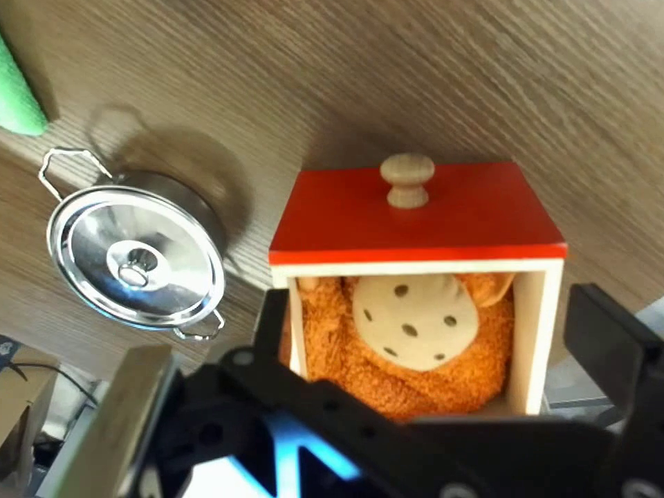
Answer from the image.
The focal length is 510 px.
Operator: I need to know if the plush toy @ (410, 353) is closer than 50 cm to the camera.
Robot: Yes.
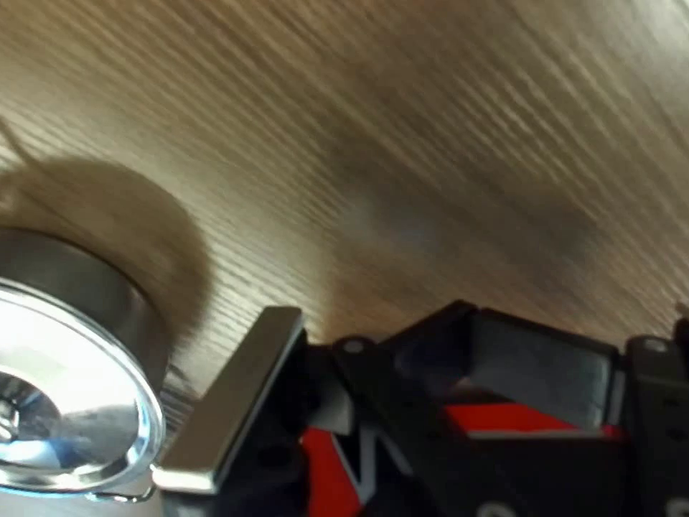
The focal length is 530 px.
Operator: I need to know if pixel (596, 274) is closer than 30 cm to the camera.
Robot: Yes.
